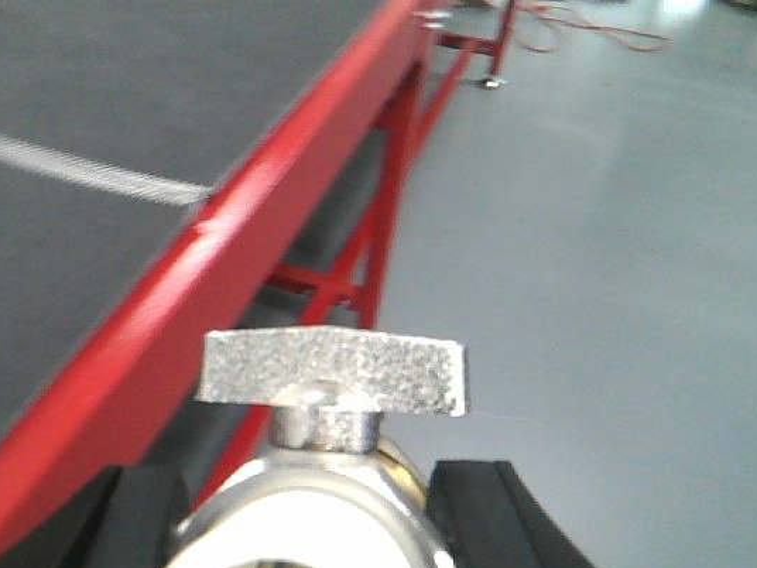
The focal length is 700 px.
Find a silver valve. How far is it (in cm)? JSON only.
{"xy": [329, 380], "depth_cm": 11.7}
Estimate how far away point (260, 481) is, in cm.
10.4
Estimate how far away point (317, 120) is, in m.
0.71
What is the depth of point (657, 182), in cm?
238.1
